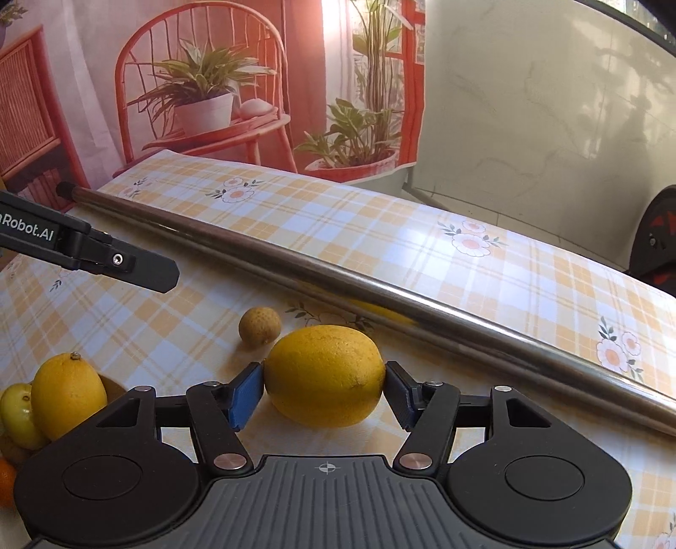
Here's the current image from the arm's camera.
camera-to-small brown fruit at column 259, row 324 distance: 19.6 centimetres
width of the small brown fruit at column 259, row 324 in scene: 2.9 centimetres
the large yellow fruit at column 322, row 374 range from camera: 12.1 centimetres
